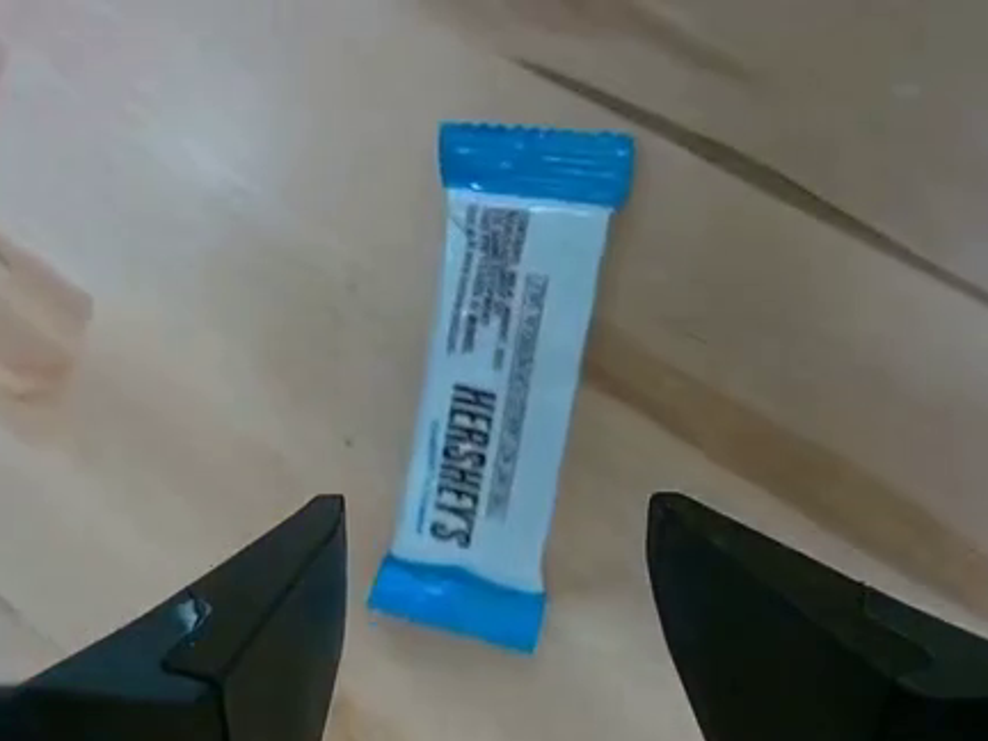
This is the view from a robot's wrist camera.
Input: How far are the gripper fingertips from the blue-and-white wrapped candy?
Output: 4 centimeters
